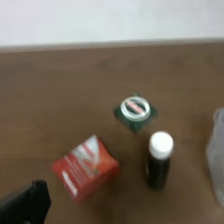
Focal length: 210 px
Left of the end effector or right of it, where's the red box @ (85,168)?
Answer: left
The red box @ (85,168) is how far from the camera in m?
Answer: 0.324 m
